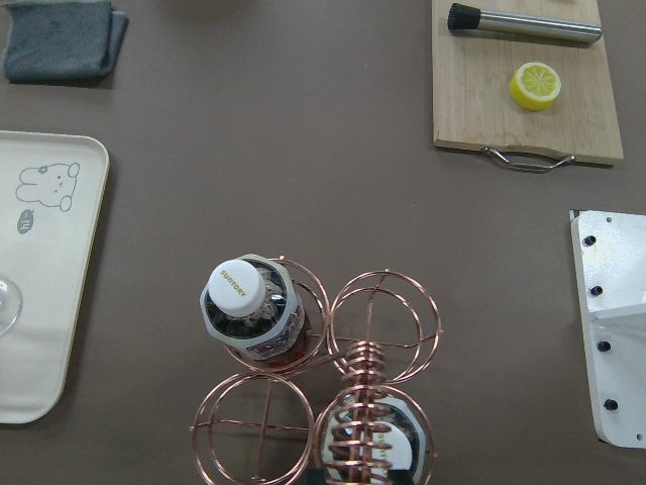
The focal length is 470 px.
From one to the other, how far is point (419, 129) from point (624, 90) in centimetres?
29.9

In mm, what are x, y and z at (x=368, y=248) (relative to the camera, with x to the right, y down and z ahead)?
(51, 3, 530)

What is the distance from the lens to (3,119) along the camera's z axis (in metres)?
0.54

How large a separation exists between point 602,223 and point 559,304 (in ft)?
0.37

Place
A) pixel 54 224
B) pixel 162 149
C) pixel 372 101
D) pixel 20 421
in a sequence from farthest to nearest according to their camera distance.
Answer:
pixel 372 101 → pixel 162 149 → pixel 54 224 → pixel 20 421

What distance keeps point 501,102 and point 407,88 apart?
0.392ft

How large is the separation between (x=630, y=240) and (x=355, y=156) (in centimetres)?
33.5

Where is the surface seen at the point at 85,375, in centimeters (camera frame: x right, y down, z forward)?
(-23.5, 12.9, 46.3)

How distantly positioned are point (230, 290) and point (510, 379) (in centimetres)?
33.6

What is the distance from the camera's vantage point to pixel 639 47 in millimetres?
659

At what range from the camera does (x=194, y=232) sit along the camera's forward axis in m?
0.52

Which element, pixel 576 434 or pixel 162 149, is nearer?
pixel 576 434

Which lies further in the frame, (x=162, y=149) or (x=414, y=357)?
(x=162, y=149)

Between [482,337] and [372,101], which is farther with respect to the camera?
[372,101]

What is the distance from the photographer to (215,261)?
51.1 centimetres

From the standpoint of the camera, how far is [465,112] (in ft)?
1.92

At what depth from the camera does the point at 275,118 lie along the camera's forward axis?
574 mm

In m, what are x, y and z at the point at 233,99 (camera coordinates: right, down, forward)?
(-0.110, -0.179, 0.578)

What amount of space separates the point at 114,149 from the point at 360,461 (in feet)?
1.44

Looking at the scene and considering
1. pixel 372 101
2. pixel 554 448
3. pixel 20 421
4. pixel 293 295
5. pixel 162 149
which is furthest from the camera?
pixel 372 101

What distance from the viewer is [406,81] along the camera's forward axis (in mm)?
607

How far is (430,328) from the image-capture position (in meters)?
0.51

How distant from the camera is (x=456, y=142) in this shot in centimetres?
57.0
